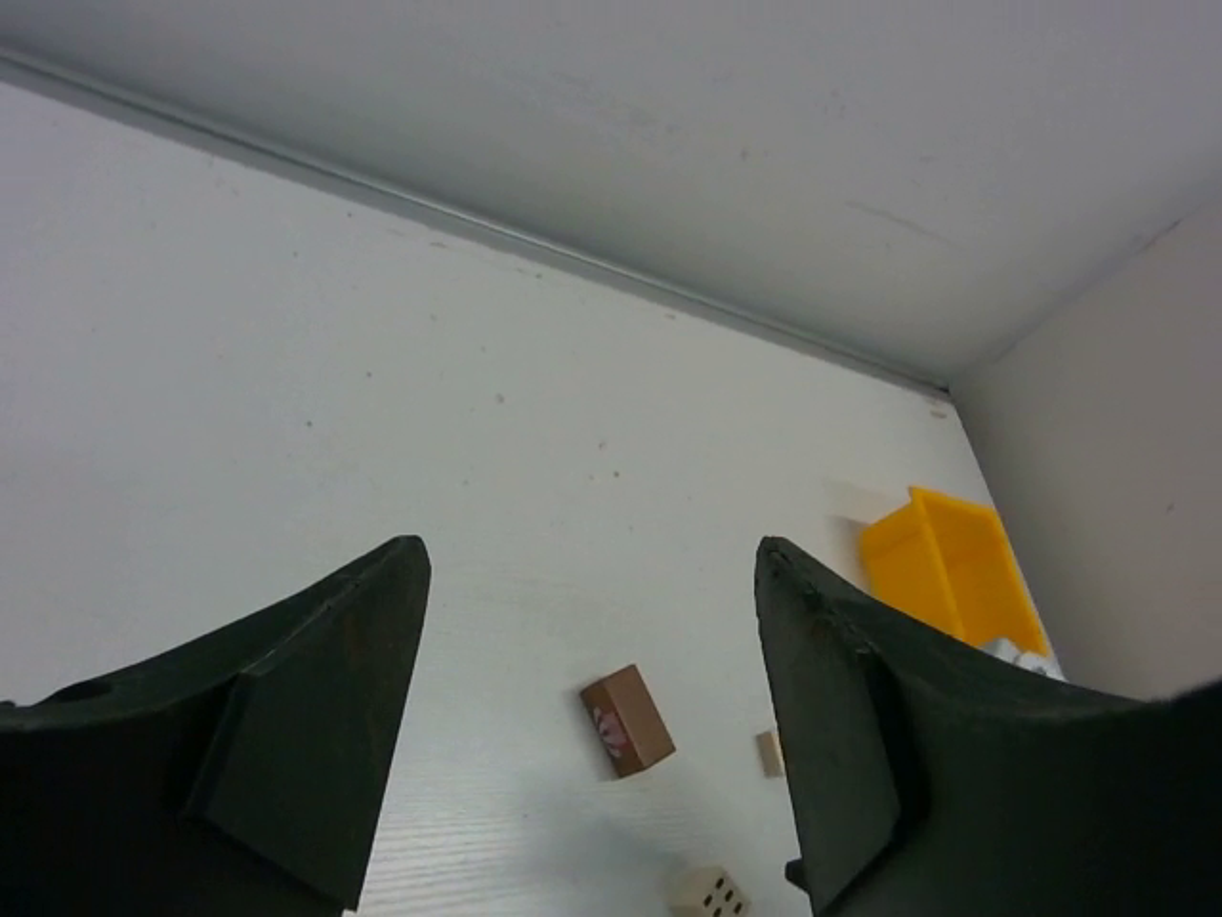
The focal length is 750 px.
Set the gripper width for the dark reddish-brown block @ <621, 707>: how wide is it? Roughly 3.6cm.
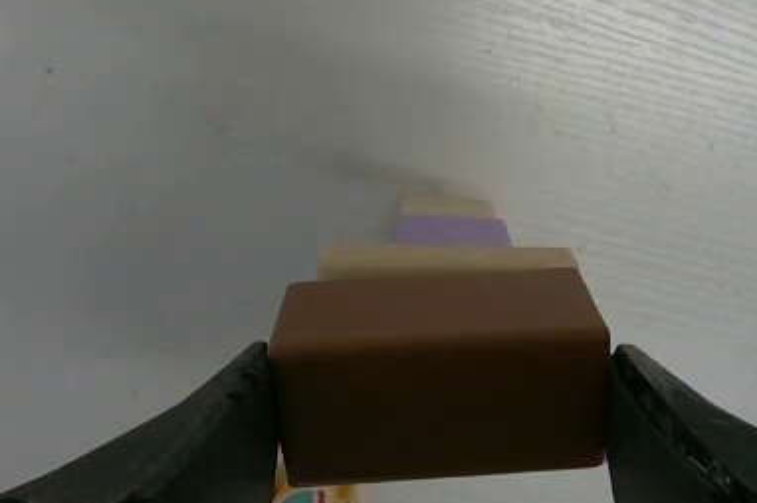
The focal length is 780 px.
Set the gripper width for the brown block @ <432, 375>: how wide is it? Roughly 3.8cm.
